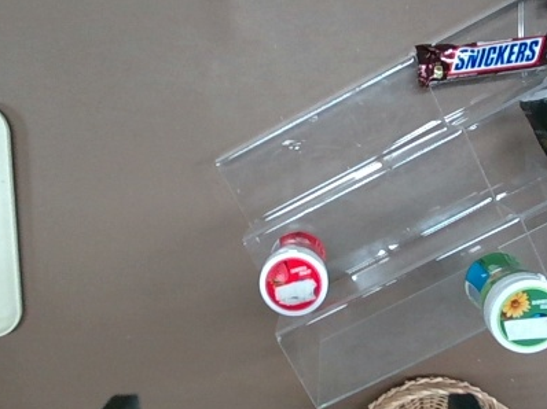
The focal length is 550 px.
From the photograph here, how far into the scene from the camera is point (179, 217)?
0.589m

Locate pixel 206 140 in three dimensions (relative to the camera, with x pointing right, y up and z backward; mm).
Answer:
(-68, 66, -572)

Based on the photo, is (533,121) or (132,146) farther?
(132,146)

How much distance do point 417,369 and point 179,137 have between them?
358 millimetres

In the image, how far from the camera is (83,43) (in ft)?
1.873

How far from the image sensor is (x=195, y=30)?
0.557 meters

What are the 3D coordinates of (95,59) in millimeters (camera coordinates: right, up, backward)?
(-176, 145, -572)

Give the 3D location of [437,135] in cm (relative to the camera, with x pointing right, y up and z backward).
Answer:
(16.7, 7.1, -54.3)

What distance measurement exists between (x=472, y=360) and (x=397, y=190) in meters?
0.208

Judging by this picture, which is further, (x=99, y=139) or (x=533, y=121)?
(x=99, y=139)

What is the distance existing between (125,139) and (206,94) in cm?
9.6

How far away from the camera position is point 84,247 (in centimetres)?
60.5

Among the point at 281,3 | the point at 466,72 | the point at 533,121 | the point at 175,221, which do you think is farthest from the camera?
the point at 175,221

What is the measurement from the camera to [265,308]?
0.597 meters

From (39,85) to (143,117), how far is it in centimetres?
10.7

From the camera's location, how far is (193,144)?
0.574 metres

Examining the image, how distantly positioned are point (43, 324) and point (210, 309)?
18.3 centimetres

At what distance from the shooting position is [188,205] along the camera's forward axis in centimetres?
58.6

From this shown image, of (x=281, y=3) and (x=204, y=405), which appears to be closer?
(x=281, y=3)

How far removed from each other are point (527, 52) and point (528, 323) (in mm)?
267

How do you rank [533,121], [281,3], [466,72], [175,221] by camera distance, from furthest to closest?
[175,221] → [281,3] → [466,72] → [533,121]

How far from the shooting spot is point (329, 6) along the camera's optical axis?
54.0 centimetres

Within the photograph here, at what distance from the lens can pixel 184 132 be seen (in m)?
0.573
